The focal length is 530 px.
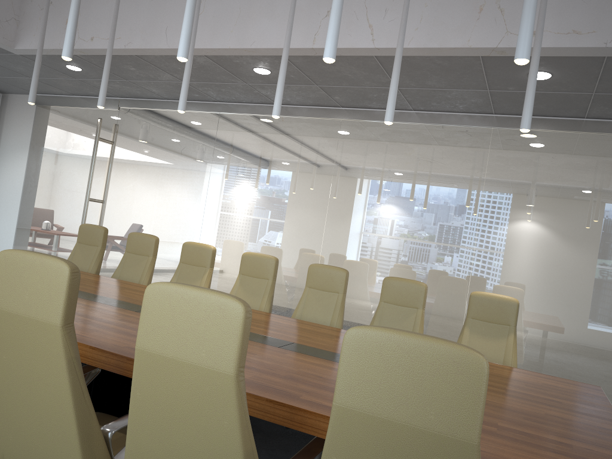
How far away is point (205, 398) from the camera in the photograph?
6.05 ft

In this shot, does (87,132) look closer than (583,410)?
No

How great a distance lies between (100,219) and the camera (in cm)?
891

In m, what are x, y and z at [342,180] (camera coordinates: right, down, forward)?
(0.50, -0.68, 7.27)

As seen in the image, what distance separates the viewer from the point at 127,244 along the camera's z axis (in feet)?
21.0

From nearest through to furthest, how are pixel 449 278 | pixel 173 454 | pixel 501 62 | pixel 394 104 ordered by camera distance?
1. pixel 173 454
2. pixel 394 104
3. pixel 501 62
4. pixel 449 278

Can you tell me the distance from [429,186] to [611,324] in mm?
2588

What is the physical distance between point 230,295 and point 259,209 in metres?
5.94

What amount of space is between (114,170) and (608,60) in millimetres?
7271

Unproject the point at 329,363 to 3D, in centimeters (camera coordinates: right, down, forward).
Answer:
(14, 83, 329)

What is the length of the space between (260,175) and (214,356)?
6103 mm

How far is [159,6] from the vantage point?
5.97m

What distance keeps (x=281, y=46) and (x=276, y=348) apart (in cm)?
319

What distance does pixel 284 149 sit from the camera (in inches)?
301

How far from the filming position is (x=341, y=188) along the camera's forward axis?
7.27 metres

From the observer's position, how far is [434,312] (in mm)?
6650

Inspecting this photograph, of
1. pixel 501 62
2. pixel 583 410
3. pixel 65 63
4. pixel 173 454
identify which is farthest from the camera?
pixel 65 63

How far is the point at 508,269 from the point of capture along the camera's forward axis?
635cm

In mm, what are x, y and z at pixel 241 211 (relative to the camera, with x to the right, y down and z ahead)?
(-962, -270, 7859)

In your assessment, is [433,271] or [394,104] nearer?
[394,104]

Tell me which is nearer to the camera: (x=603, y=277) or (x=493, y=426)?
(x=493, y=426)

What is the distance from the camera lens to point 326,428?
2280 millimetres

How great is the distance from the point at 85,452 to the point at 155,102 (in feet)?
23.7
